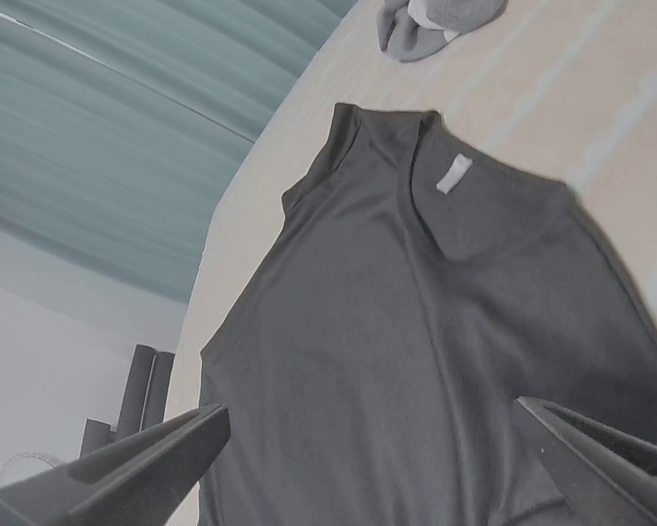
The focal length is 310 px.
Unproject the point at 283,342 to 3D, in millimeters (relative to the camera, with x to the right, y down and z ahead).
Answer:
(-52, 91, 356)

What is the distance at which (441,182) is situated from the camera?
228mm

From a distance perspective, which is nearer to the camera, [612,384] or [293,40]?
[612,384]

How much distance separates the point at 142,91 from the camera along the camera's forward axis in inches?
54.39

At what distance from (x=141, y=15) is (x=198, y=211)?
3.917 feet

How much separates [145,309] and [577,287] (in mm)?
2834

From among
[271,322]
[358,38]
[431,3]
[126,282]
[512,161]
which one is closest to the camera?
[512,161]

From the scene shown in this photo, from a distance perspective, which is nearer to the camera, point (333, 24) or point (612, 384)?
point (612, 384)

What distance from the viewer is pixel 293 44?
51.13 inches

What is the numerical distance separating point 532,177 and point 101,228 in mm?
2526

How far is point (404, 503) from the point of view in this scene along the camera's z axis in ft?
0.507

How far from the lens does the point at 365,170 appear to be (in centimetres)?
32.9

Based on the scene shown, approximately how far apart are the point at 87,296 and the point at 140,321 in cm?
46.6

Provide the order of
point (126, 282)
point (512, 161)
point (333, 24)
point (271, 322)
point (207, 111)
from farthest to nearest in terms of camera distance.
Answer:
point (126, 282)
point (207, 111)
point (333, 24)
point (271, 322)
point (512, 161)

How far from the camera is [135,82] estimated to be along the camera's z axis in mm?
1340

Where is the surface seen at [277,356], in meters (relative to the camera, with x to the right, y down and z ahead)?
(-0.060, 0.109, 0.358)

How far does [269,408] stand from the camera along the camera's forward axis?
0.334 meters

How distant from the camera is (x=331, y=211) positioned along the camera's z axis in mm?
358

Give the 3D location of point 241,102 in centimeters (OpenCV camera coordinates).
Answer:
(-46.6, -82.7, 148.7)

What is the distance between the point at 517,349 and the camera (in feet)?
0.456

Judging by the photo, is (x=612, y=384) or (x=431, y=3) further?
(x=431, y=3)

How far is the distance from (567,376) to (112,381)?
2.678m

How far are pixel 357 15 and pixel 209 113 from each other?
101.7cm
